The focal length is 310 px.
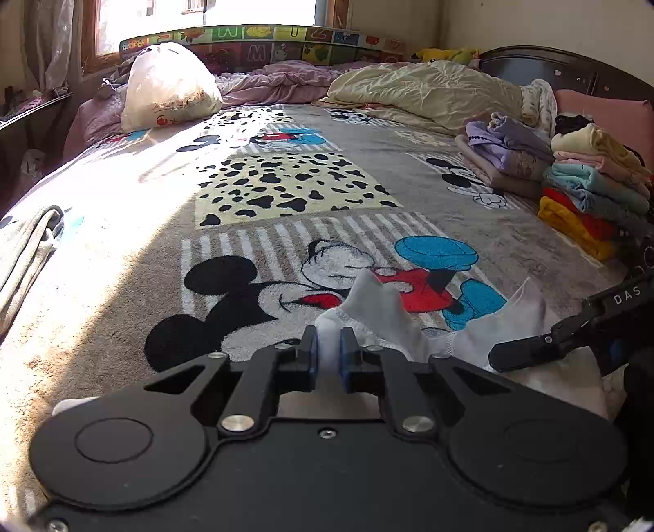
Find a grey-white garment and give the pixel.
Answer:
(28, 249)

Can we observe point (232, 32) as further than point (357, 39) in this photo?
No

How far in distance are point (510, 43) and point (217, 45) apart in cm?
156.5

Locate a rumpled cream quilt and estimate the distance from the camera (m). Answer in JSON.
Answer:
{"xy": [424, 94], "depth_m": 0.919}

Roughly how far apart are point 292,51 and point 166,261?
156.7 cm

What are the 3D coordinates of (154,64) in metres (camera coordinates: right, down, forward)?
(-0.643, -0.733, 0.805)

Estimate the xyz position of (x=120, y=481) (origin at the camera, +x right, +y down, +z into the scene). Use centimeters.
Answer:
(-3.8, 4.0, 3.5)

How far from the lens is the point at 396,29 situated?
1454mm

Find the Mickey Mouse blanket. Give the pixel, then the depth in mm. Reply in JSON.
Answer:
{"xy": [285, 188], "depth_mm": 458}

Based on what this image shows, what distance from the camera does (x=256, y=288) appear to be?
0.286 metres

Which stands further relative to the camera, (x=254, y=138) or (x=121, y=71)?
(x=121, y=71)

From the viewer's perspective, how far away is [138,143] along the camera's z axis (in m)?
0.684

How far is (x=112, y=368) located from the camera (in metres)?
0.193

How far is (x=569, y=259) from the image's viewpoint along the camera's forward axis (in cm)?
38.5

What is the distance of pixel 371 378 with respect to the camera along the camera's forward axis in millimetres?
96

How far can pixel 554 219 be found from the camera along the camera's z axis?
469 millimetres

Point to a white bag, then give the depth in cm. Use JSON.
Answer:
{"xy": [167, 85], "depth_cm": 80.9}

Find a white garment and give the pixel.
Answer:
(380, 315)

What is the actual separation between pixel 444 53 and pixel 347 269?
1.757 metres

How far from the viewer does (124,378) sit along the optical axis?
0.617ft

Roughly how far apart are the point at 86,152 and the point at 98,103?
1.375 ft
